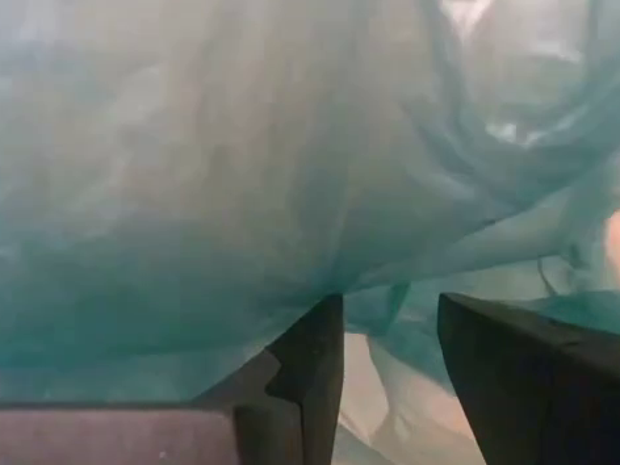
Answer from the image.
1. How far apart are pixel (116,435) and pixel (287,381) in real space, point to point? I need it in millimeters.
30
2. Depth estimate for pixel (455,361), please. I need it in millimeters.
92
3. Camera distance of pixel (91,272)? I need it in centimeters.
12
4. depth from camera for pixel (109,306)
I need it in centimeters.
12
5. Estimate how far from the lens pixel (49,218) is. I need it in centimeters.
12
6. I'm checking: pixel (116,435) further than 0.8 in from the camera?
Yes.
